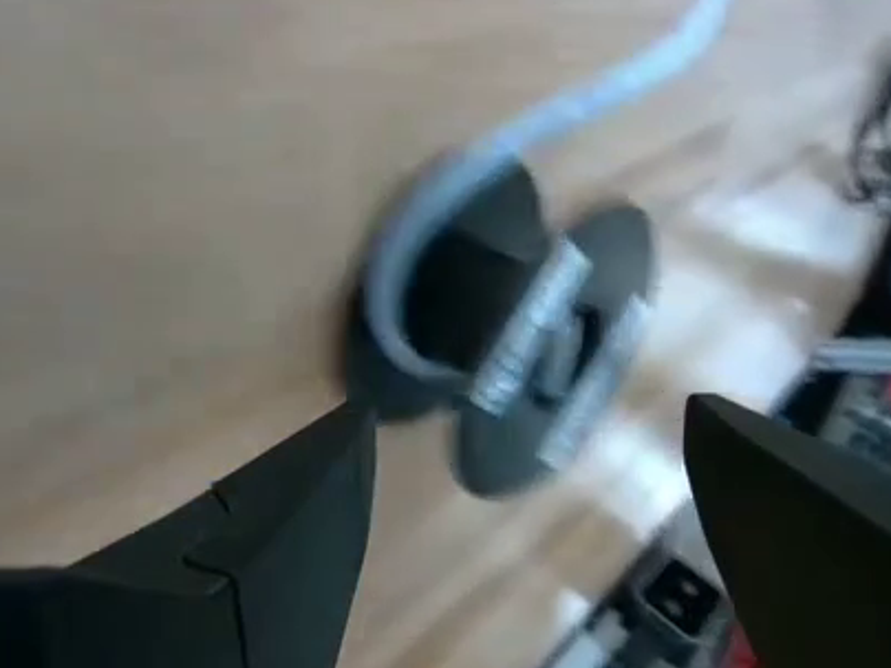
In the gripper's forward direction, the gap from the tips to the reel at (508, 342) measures 0.059 m.
